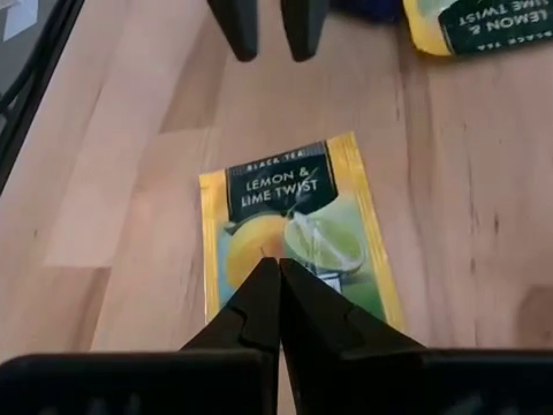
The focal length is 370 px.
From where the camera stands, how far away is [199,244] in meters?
0.152

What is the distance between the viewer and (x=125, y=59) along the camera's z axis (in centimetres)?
22.5

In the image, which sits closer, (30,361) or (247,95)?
(30,361)

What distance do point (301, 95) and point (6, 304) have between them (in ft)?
0.559

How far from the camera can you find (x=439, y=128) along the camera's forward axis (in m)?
0.144

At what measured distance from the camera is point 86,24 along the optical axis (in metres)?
0.260

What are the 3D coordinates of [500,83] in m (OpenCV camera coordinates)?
(0.083, -0.046, 0.146)

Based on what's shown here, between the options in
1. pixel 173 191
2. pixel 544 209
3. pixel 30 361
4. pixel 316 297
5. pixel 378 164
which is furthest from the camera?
pixel 173 191

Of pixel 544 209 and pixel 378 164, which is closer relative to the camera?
pixel 544 209

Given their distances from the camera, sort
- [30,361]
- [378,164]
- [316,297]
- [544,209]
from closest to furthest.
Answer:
[30,361] < [316,297] < [544,209] < [378,164]

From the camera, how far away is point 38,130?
0.221m

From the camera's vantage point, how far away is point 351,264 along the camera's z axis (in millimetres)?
129

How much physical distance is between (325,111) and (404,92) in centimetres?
3.2

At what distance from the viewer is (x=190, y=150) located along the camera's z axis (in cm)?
17.6

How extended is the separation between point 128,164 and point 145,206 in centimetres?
3.0

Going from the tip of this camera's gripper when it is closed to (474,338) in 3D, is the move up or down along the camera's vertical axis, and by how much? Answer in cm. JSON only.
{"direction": "down", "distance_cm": 1.9}

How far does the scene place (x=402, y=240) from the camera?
0.427ft

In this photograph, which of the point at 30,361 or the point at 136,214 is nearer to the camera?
the point at 30,361

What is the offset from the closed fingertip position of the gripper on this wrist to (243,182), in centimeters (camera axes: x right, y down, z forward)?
(-1.6, -2.9, 4.7)

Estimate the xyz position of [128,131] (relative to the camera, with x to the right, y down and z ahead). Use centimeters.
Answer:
(-8.0, -4.1, 19.5)

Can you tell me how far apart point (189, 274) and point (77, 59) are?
0.617 feet

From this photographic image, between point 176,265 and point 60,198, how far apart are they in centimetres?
8.7

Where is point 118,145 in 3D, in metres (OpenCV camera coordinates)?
(-0.084, -0.033, 0.193)

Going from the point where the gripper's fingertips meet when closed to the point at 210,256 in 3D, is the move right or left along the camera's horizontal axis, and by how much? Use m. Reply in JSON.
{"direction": "left", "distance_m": 0.028}

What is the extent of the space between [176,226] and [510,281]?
12.1 centimetres

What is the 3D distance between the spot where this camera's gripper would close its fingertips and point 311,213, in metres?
0.037

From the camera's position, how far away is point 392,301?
0.121 meters
